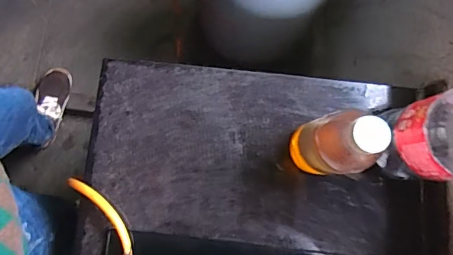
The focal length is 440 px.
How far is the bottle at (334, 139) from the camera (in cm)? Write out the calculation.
Opposite edges: (288, 148), (392, 137)
Actual span ≈ 13.9 cm
Apparent span = √((392 − 288)² + (148 − 137)²) = 105 px
Depth = focal length × actual span / apparent span = 440 × 13.9 / 105 = 58.2 cm
